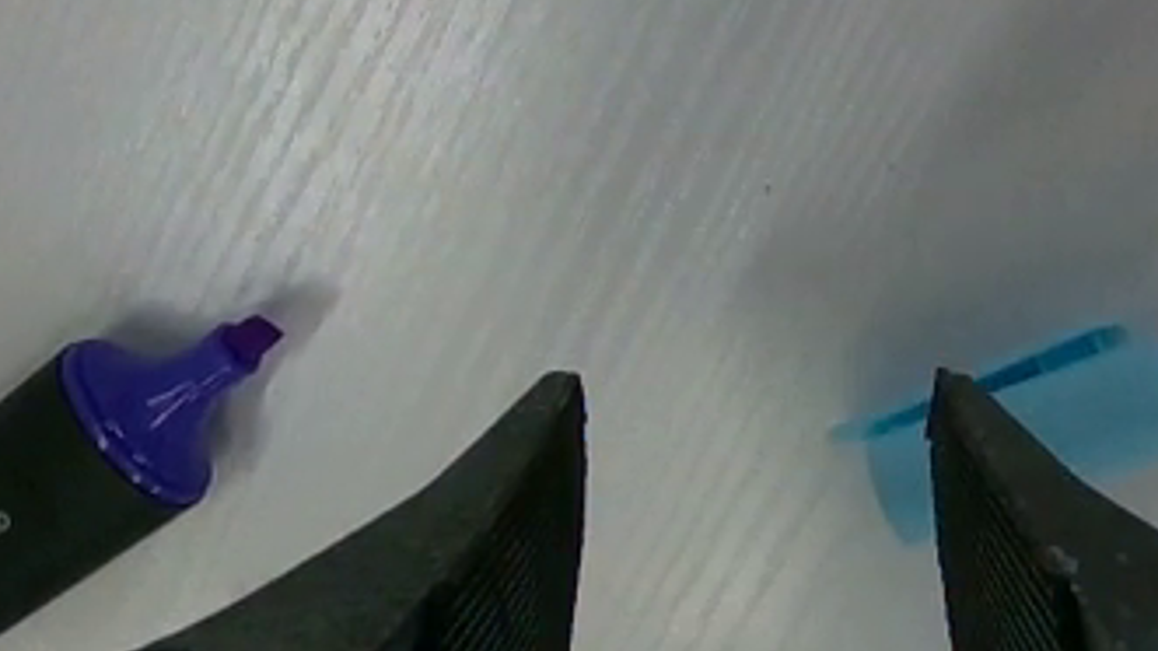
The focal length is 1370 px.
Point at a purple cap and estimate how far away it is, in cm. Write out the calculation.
Location: (141, 407)
Opposite edges: (171, 353), (193, 502)
Span in the image = sqrt((193 - 171)^2 + (502 - 353)^2) = 151 px
Actual span: about 2.1 cm
Distance = focal length * actual span / span in the image = 1370 * 2.1 / 151 = 19.1 cm
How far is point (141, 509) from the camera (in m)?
0.185
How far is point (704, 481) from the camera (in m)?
0.191
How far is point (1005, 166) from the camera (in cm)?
17.6
